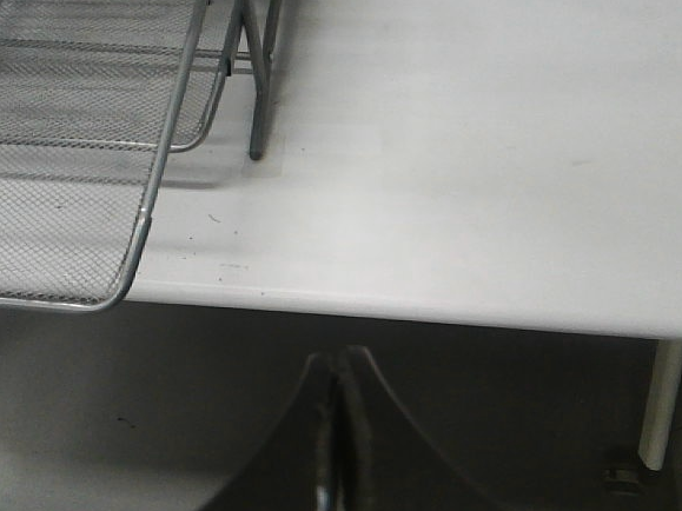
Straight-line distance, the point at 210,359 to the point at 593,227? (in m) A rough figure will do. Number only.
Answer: 0.87
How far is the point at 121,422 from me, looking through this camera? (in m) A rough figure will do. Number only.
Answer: 1.10
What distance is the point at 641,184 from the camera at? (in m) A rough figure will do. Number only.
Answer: 0.42
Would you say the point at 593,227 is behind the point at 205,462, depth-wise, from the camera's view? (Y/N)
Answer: N
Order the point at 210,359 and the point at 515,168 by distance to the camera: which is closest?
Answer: point at 515,168
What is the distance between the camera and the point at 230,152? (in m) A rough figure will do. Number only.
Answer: 0.45
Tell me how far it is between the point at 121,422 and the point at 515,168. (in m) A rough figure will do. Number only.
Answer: 0.94
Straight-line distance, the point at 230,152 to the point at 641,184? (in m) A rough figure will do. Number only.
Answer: 0.31
